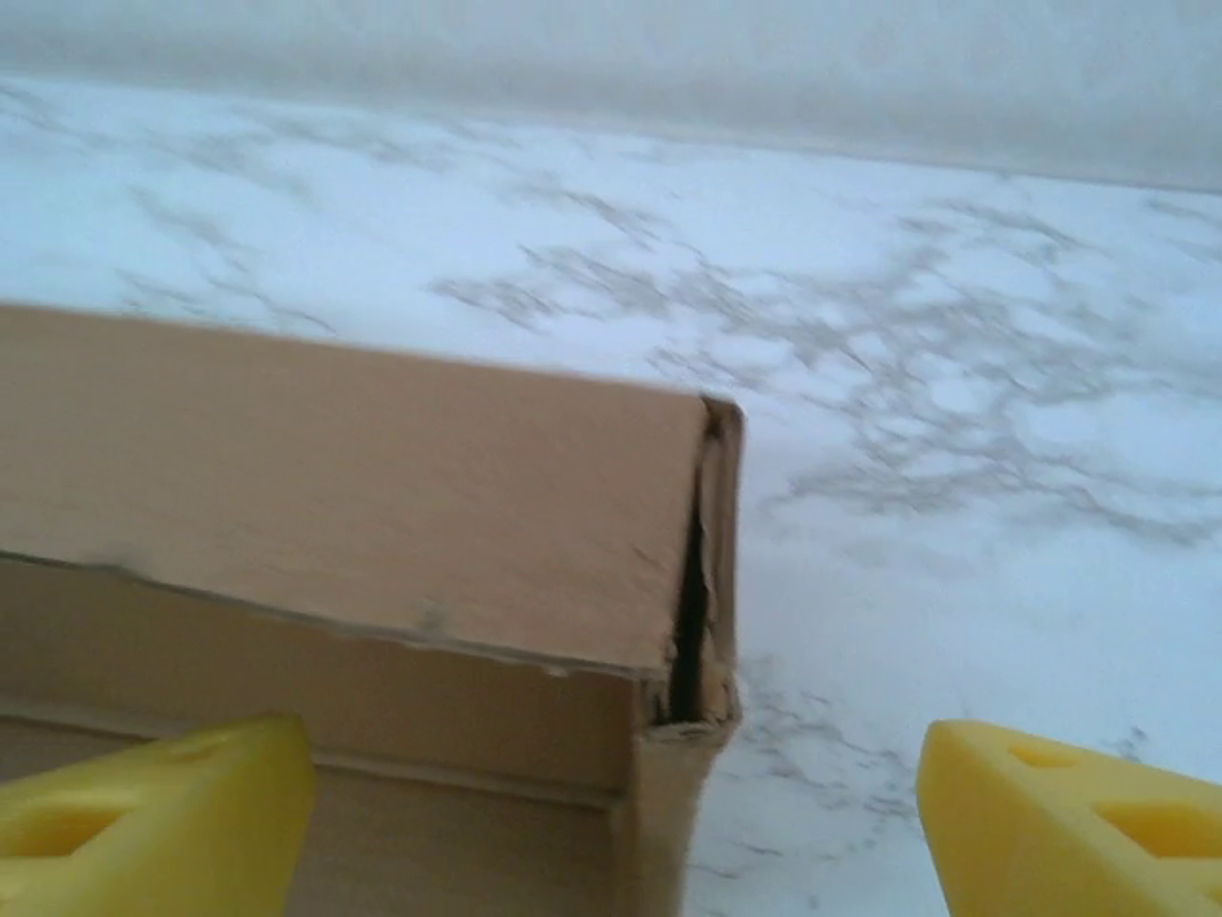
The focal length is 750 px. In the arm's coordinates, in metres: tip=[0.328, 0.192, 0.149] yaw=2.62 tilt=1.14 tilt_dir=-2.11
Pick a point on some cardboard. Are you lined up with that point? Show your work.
Cardboard: at (464, 564)
Where the gripper would land if lowered straight down: (615, 755)
Gap right in the picture ≈ -0.017 m
Gap up in the picture ≈ 0.011 m
Picture right, in the arm's axes = (cos(yaw), sin(yaw)) = (cos(2.62), sin(2.62)) = (-0.867, 0.498)
Picture up, in the arm's axes = (-sin(yaw), cos(yaw)) = (-0.498, -0.867)
Move = gap right × picture right + gap up × picture up = -0.017 × (-0.867, 0.498) + 0.011 × (-0.498, -0.867) = (0.009, -0.018) m
New position = tip + move = (0.328, 0.192) + (0.009, -0.018) = (0.337, 0.174) m
Distance to move = √(0.009² + (-0.018)²) = 0.02012 m
Lined up (within 0.02 m)? 0.02012 ≥ 0.02, so no
